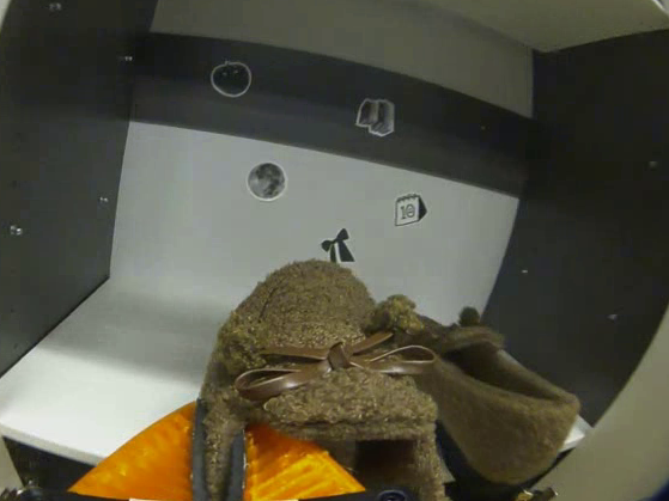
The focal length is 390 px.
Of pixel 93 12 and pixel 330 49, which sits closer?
pixel 93 12

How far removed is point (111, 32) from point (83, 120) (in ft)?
0.31

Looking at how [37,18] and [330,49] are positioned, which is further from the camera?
[330,49]

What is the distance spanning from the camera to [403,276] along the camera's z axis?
1.635 ft

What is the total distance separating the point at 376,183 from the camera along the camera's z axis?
44.1cm

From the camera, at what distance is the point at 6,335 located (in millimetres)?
178

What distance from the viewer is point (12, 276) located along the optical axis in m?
0.18

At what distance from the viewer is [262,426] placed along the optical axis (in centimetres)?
11.7

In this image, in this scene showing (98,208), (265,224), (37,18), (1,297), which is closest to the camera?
(37,18)

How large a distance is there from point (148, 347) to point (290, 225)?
8.82 inches

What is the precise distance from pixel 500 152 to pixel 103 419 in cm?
52.5

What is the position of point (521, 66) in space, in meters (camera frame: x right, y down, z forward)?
(0.273, -0.264, 0.416)

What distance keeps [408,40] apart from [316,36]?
0.360 ft

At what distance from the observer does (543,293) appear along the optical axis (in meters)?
0.41

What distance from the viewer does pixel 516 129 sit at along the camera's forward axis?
1.480ft

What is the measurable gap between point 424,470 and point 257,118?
386 mm

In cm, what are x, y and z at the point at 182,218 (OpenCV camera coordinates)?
(-17.3, -4.2, 41.2)

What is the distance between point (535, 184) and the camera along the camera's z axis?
45.2 centimetres

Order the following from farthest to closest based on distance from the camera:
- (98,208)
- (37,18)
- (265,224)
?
(265,224)
(98,208)
(37,18)

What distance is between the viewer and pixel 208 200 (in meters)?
0.41

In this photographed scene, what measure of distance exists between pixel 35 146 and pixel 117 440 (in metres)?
0.21

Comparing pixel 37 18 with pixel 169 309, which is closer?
pixel 37 18

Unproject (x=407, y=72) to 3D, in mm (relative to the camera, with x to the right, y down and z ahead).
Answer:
(97, -227, 395)
